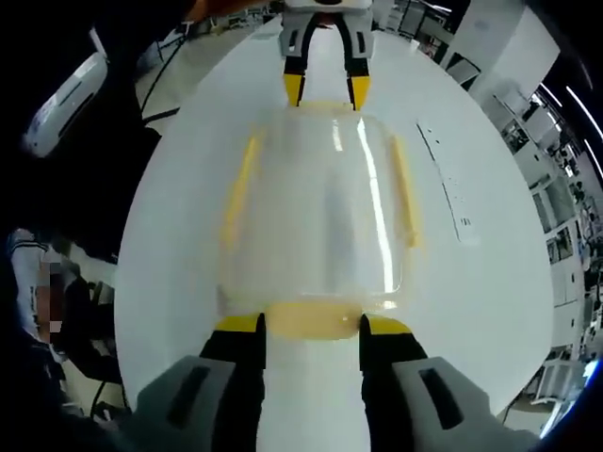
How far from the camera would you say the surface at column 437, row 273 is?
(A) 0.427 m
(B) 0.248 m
B
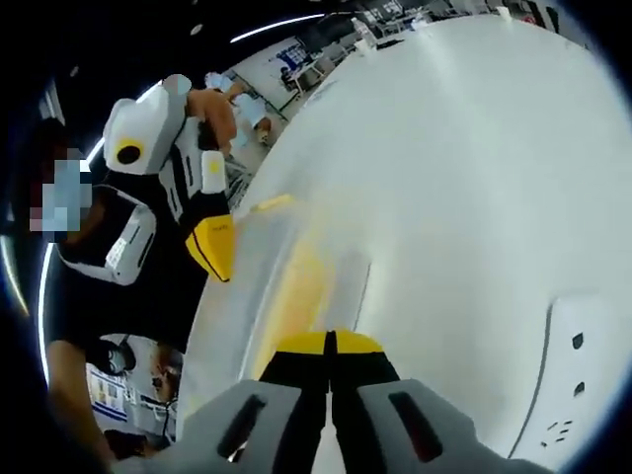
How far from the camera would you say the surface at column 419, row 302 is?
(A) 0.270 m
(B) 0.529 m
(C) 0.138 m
C
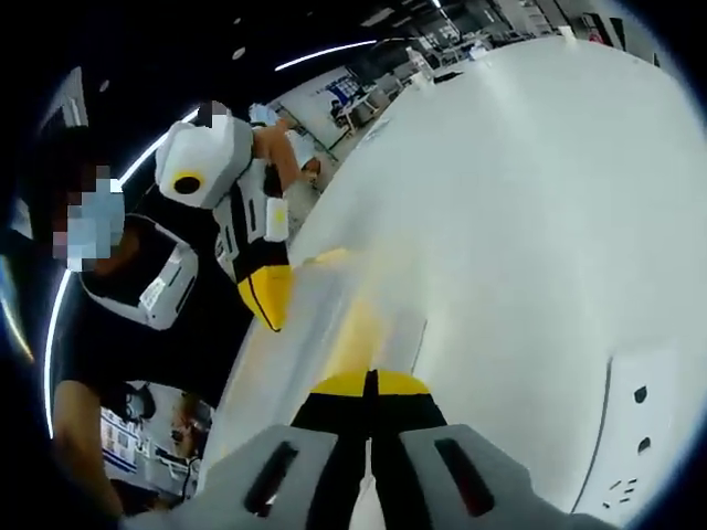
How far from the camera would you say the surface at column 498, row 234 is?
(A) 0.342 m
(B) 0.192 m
B
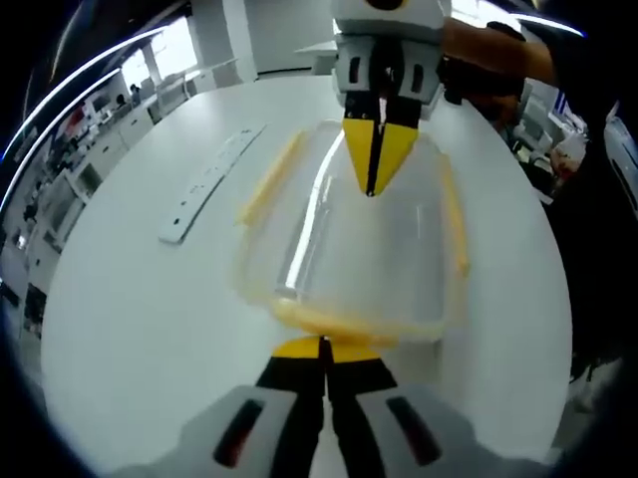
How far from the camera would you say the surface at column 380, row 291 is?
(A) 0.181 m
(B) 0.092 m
A
